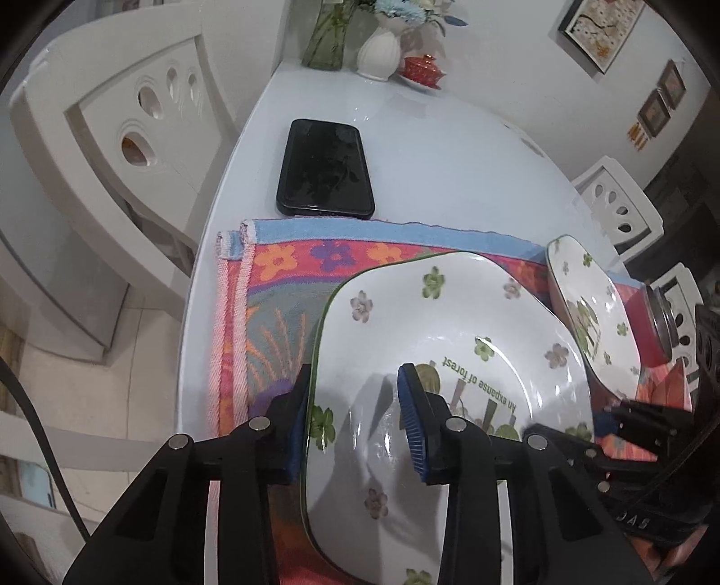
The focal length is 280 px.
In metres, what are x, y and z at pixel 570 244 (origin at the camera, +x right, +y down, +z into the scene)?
(0.241, -0.063, 0.240)

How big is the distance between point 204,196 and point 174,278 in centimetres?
14.3

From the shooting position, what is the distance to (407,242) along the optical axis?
0.689 ft

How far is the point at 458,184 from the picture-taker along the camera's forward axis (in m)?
0.300

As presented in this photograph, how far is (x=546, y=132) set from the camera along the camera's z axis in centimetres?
67.8

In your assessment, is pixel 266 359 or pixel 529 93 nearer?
pixel 266 359

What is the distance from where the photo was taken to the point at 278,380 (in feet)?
0.448

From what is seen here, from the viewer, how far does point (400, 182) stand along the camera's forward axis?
267 mm

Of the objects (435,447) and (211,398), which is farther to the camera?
(211,398)

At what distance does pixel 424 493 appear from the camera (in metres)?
0.110

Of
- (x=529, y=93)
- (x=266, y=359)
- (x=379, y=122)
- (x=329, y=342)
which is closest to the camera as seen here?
(x=329, y=342)

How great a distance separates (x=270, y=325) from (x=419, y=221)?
157mm

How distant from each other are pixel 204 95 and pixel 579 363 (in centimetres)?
55.2

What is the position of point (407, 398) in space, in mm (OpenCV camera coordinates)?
(19, 37, 99)

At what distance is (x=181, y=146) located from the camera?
249mm

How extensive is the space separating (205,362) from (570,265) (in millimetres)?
352

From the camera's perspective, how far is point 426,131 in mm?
371
